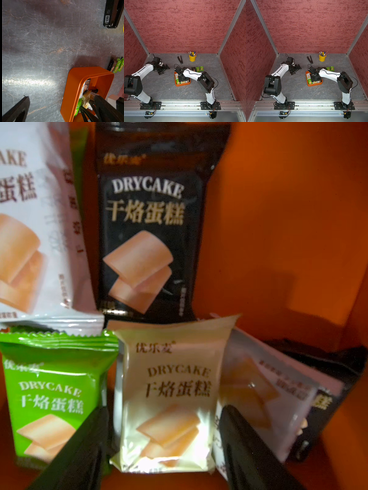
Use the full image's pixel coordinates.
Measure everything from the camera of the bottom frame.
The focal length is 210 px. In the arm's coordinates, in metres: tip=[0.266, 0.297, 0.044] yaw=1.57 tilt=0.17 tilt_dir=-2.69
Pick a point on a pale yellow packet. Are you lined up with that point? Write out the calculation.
Pale yellow packet: pixel (173, 376)
Where the gripper would land: (162, 416)
Error right in the image ≈ 0.005 m
Error up in the image ≈ 0.019 m
Image right, in the arm's axes = (cos(yaw), sin(yaw)) = (cos(1.57), sin(1.57)) = (0.001, 1.000)
Image up, in the arm's axes = (-sin(yaw), cos(yaw)) = (-1.000, 0.001)
Move = error right * image right + error up * image up = 0.005 * (0.001, 1.000) + 0.019 * (-1.000, 0.001) = (-0.019, 0.005) m
Target = tip + move = (0.266, 0.297) + (-0.019, 0.005) = (0.247, 0.302) m
Length of the move = sqrt((-0.019)^2 + 0.005^2) = 0.01965 m
Lined up (within 0.02 m)? 0.01965 < 0.02, so yes
